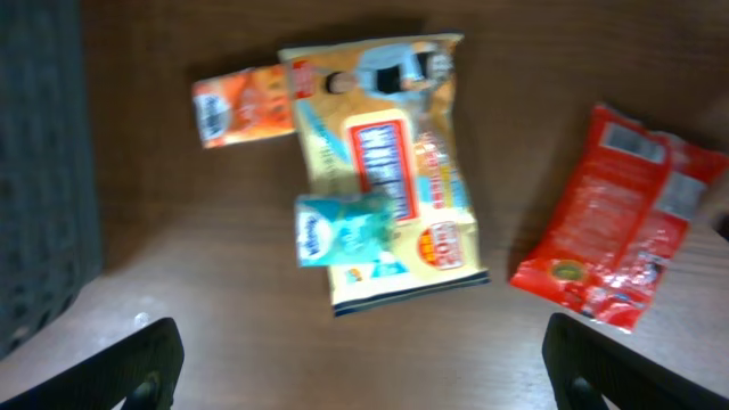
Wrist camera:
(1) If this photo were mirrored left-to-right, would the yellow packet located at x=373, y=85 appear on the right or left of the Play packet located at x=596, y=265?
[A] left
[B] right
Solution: B
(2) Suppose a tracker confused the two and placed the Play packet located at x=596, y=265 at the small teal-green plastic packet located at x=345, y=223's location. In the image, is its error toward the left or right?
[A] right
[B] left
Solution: B
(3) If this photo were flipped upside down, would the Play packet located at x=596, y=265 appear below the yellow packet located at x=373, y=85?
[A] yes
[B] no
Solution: B
